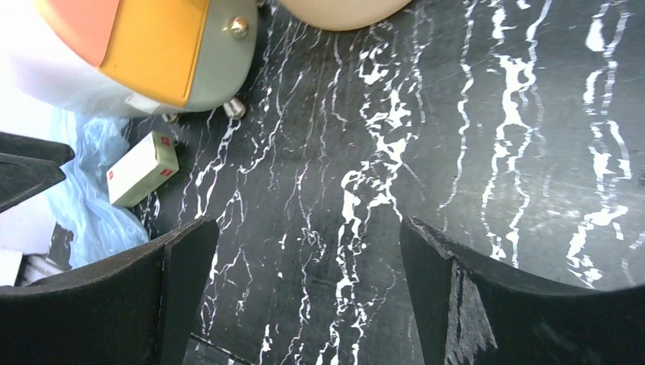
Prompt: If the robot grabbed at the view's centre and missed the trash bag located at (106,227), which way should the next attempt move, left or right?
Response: left

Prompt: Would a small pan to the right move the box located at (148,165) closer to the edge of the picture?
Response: yes

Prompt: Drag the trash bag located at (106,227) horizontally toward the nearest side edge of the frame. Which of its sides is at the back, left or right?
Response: right

